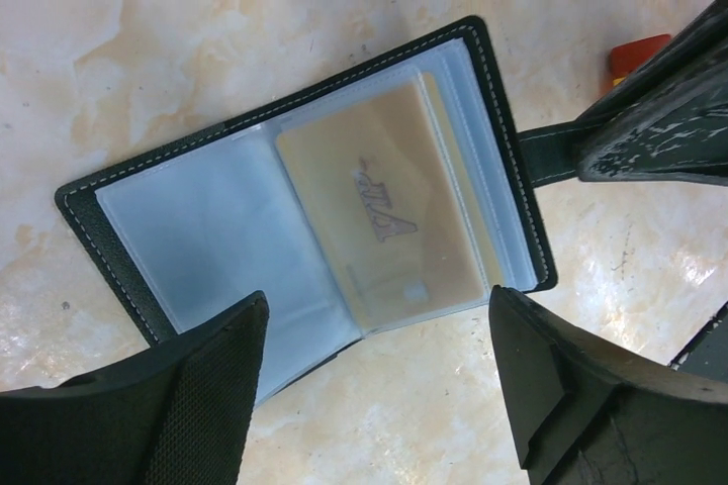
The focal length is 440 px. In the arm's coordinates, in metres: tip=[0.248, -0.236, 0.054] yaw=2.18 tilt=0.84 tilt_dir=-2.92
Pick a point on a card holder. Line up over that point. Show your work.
Card holder: pixel (344, 202)
Where the gripper would land: (361, 285)
Offset right in the picture ~ -0.009 m
Offset up in the picture ~ 0.033 m
Picture right, in the arm's axes = (cos(yaw), sin(yaw)) = (cos(2.18), sin(2.18)) = (-0.572, 0.820)
Picture up, in the arm's axes = (-sin(yaw), cos(yaw)) = (-0.820, -0.572)
Move = offset right * picture right + offset up * picture up = -0.009 * (-0.572, 0.820) + 0.033 * (-0.820, -0.572) = (-0.022, -0.026) m
Target = tip + move = (0.248, -0.236) + (-0.022, -0.026) = (0.226, -0.262) m
Length of the move = sqrt((-0.022)**2 + (-0.026)**2) = 0.034 m
Lined up before moving (within 0.02 m)? 0.034 >= 0.02, so no
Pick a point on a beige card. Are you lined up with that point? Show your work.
Beige card: pixel (361, 156)
Where the gripper would land: (361, 285)
Offset right in the picture ~ -0.004 m
Offset up in the picture ~ 0.049 m
Picture right, in the arm's axes = (cos(yaw), sin(yaw)) = (cos(2.18), sin(2.18)) = (-0.572, 0.820)
Picture up, in the arm's axes = (-sin(yaw), cos(yaw)) = (-0.820, -0.572)
Move = offset right * picture right + offset up * picture up = -0.004 * (-0.572, 0.820) + 0.049 * (-0.820, -0.572) = (-0.038, -0.031) m
Target = tip + move = (0.248, -0.236) + (-0.038, -0.031) = (0.210, -0.267) m
Length of the move = sqrt((-0.038)**2 + (-0.031)**2) = 0.049 m
Lined up (within 0.02 m)? 0.049 >= 0.02, so no
